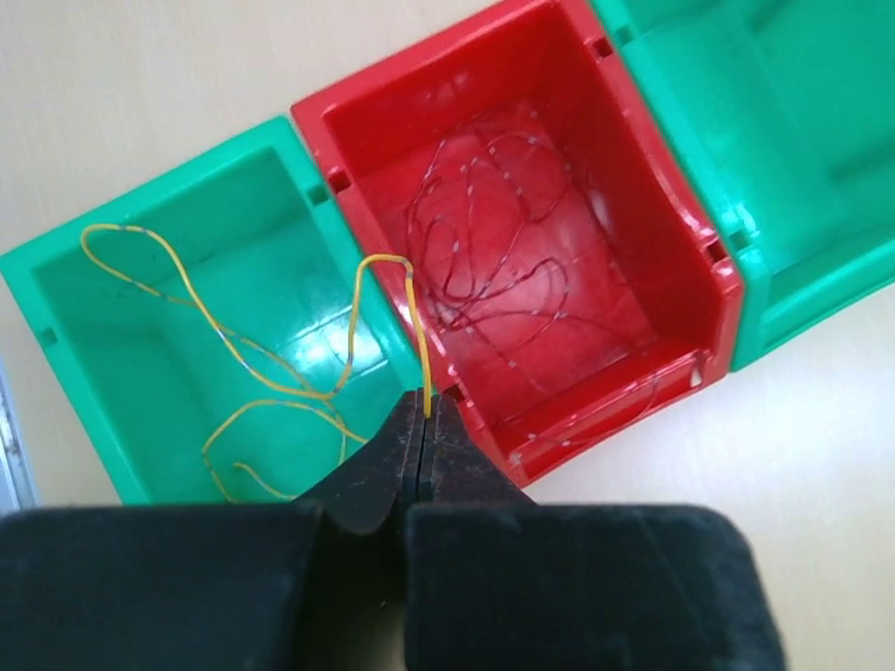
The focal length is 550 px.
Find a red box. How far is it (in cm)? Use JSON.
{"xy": [495, 154], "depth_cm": 27.7}
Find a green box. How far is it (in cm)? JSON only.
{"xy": [246, 213], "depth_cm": 24.3}
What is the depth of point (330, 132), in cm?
20.4
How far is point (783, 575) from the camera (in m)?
0.279
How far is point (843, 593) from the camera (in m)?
0.280
